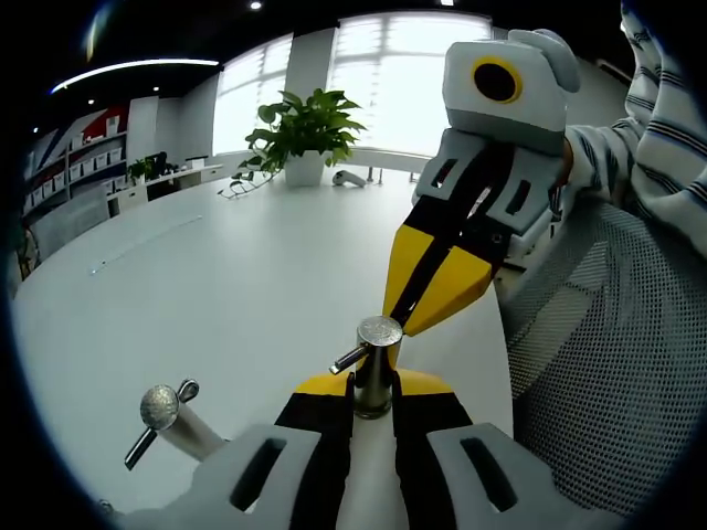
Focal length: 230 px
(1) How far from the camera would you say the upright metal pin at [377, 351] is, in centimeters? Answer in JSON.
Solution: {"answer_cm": 8.9}
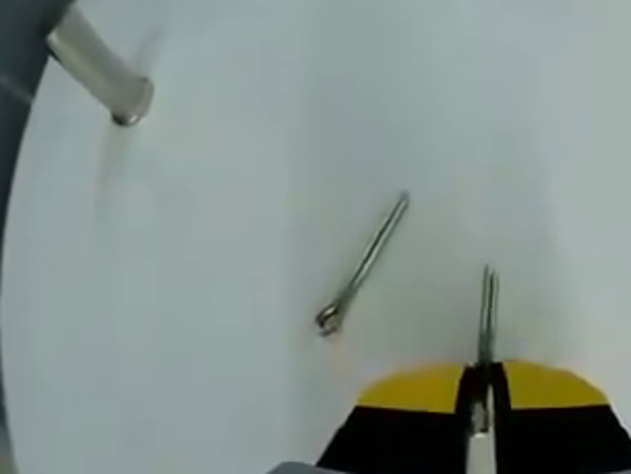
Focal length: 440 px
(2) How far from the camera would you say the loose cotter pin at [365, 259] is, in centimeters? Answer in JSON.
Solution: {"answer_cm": 13.8}
